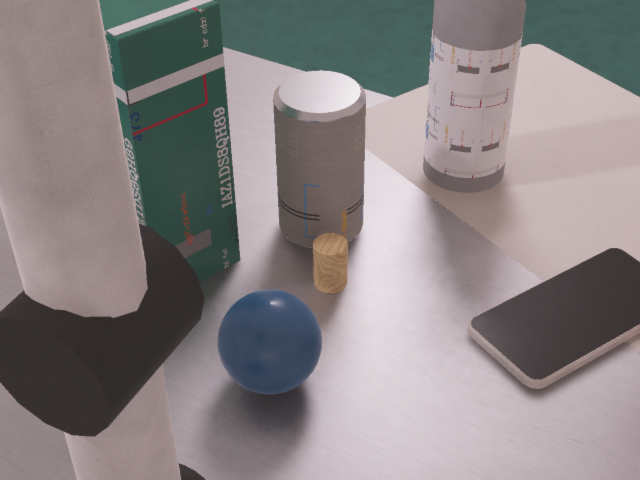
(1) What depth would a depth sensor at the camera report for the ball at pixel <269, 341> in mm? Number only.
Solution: 587
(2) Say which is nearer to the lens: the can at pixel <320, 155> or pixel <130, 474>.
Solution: pixel <130, 474>
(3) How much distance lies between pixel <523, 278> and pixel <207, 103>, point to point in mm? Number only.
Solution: 265
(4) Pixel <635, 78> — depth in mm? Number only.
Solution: 2692
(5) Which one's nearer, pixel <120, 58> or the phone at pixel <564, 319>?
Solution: pixel <120, 58>
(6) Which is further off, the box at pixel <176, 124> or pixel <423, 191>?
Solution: pixel <423, 191>
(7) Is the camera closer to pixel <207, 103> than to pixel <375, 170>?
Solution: yes
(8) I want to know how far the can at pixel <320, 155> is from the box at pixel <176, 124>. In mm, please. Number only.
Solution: 110
